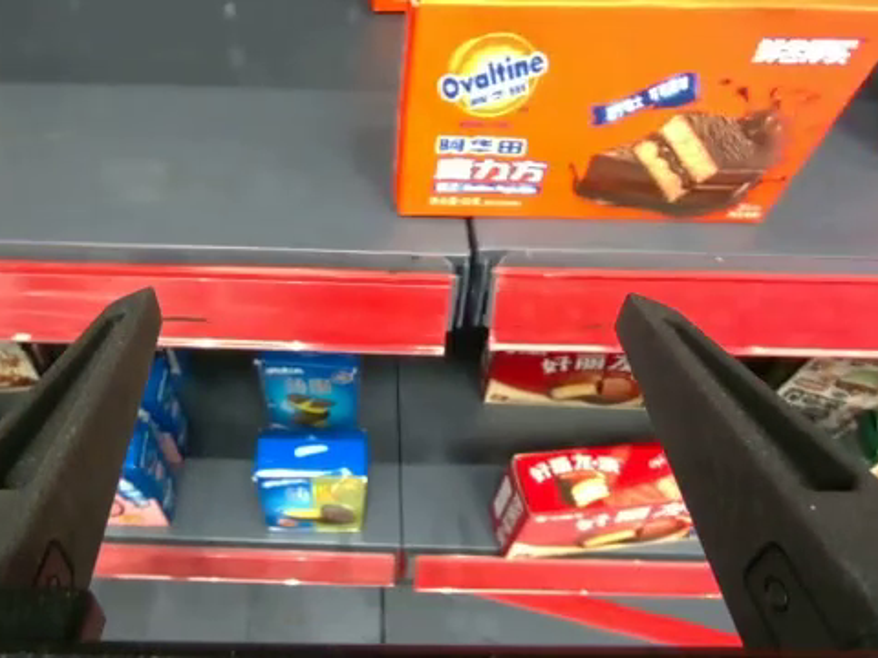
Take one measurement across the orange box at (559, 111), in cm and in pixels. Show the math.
True size ≈ 17.5 cm
Edge pixels: (401, 111), (840, 111)
Apparent size = 840 - 401 = 439 px
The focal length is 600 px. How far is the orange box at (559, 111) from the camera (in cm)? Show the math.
Distance from the camera = focal length · true size / apparent size = 600 · 17.5 / 439 = 23.9 cm
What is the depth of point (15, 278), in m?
0.273
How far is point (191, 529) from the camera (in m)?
0.560
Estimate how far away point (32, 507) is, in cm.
7.3
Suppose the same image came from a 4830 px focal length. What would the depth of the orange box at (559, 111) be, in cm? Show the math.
Distance from the camera = focal length · true size / apparent size = 4830 · 17.5 / 439 = 192.5 cm
